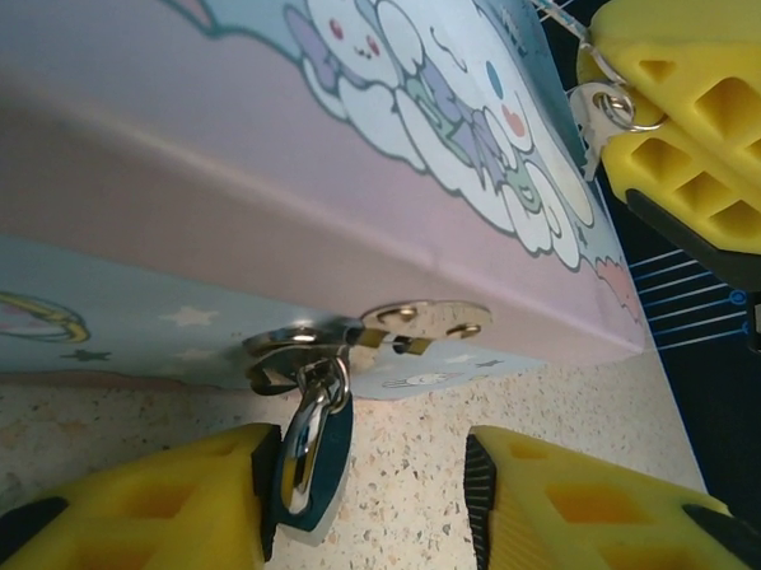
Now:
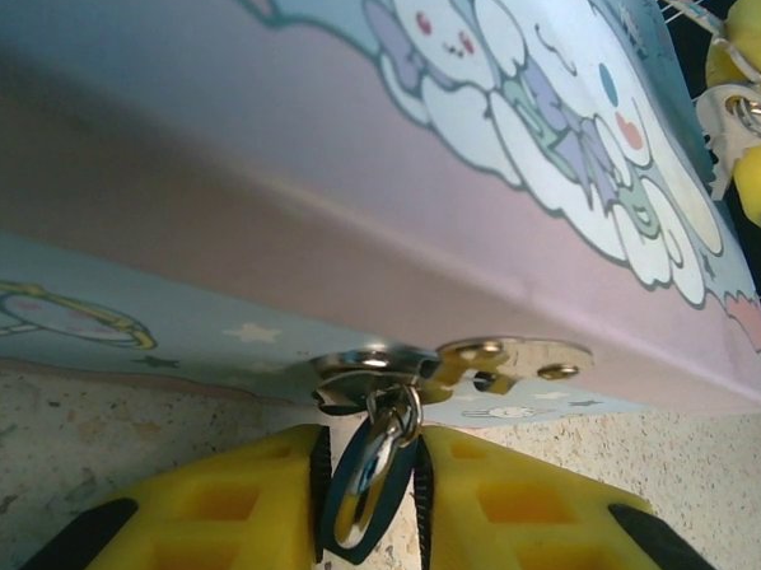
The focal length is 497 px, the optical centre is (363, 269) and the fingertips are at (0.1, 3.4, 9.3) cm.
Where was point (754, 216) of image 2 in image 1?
[619, 194]
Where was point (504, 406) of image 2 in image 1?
[420, 373]
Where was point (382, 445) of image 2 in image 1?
[312, 413]
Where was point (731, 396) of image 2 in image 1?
[603, 343]
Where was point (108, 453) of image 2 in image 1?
[34, 456]
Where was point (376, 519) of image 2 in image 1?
[317, 481]
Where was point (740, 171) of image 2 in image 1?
[606, 155]
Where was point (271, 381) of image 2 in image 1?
[203, 367]
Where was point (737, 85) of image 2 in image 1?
[600, 84]
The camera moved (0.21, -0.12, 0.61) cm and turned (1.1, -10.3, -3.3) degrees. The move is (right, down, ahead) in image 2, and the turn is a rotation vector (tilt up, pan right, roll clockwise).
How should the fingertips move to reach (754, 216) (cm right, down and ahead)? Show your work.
Same point in image 1: (619, 194)
Lens distortion: small, but the point shifts too little to triangulate reliably
Estimated depth ~ 10.4 cm
Right of the camera = (x - centre x) * depth / focal length = (754 - 363) * 10.4 / 497 = 8.2 cm
Down from the camera = (y - centre y) * depth / focal length = (216 - 269) * 10.4 / 497 = -1.1 cm
From the fingertips = (right, down, depth) - fingertips = (8.2, -1.1, 10.4) - (0.1, 3.4, 9.3) = (8.1, -4.5, 1.1) cm
Would closing now pinch that exact spot? no
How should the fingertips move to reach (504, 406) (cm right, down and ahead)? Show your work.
Same point in image 1: (420, 373)
Lens distortion: small
With the camera's turn undone = (420, 373) rotated by (-1.1, 10.3, 3.3) degrees = (507, 393)
Disparity in y = 393 - 406 = -13 px
Pixels from centre = 393 - 269 = 124 px
Depth = (focal length * move down - pixels from centre * move ahead) / disparity = (497 * (-0.12) - 124 * 0.61) / (-13) = (-59.64 - 75.64) / (-13) = -135.28 / (-13) = 10.4 cm
Right of the camera = (x - centre x) * depth / focal length = (504 - 363) * 10.4 / 497 = 3.0 cm
Down from the camera = (y - centre y) * depth / focal length = (406 - 269) * 10.4 / 497 = 2.9 cm
From the fingertips = (right, down, depth) - fingertips = (3.0, 2.9, 10.4) - (0.1, 3.4, 9.3) = (2.9, -0.5, 1.1) cm
Would closing now pinch that exact spot? maybe
